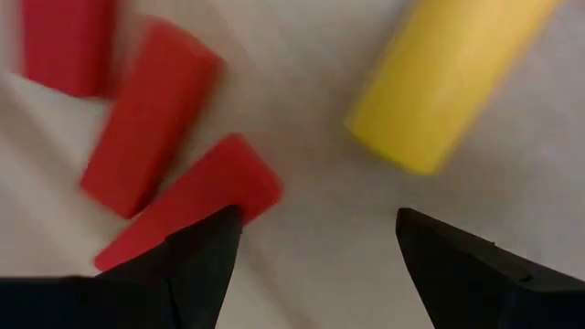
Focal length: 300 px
Prompt: Find the depth of the yellow block seen at (x=448, y=74).
A) 7.3 cm B) 4.7 cm C) 11.3 cm D) 3.0 cm
Response: A)

Prompt: For the yellow block seen at (x=448, y=74), give the up-or-down offset from the gripper's boresight in the wrist image.
A) up 5.2 cm B) down 5.2 cm
Response: A)

Prompt: Give the lateral move that would center the gripper on the yellow block seen at (x=448, y=74).
A) right 2.8 cm B) left 2.8 cm
Response: A)

